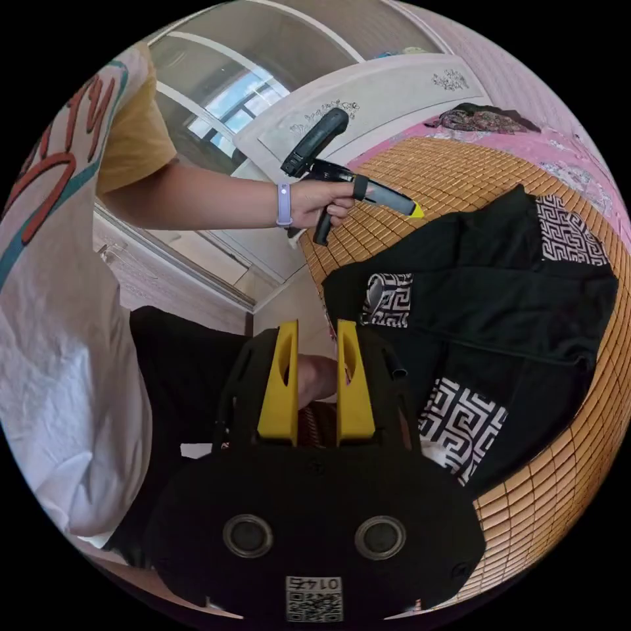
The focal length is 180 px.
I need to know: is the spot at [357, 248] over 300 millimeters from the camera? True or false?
True
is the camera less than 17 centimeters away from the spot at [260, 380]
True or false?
True
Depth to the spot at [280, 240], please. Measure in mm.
1257 millimeters
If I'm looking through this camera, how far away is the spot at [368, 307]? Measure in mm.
324 millimeters
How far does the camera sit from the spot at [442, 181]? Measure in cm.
34.2 centimeters
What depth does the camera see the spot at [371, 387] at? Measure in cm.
7.3 centimeters
